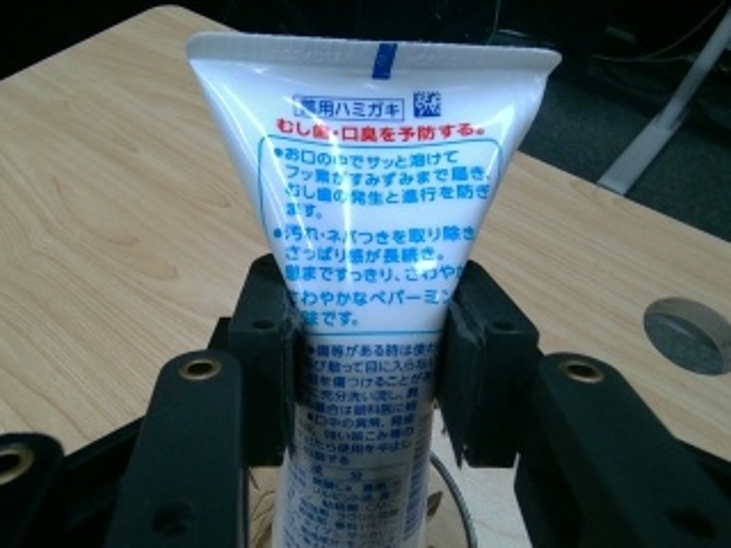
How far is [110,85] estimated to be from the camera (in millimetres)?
410

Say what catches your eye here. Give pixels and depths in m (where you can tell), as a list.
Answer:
- white toothpaste tube [375, 206]: 0.083 m
- round grey cable port [693, 334]

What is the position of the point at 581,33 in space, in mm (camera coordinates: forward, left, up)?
(1560, -651, 732)

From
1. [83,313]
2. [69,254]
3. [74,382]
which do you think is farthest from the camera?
[69,254]

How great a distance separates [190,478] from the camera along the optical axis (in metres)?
0.050

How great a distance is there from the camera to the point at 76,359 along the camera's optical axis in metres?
0.256

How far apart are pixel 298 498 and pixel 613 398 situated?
5.7cm

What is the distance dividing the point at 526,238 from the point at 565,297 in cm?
4.8

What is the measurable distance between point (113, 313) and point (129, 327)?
15 mm

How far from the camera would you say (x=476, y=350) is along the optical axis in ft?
0.250

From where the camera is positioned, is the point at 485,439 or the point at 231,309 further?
the point at 231,309

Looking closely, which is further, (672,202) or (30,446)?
(672,202)

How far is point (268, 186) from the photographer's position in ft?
0.276

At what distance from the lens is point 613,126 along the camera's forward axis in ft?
4.993

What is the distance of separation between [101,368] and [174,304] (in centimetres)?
5.2

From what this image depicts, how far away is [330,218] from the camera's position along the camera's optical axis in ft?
0.274

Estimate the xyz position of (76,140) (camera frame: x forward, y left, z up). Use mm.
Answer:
(366, 225, 104)

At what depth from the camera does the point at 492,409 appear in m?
0.078
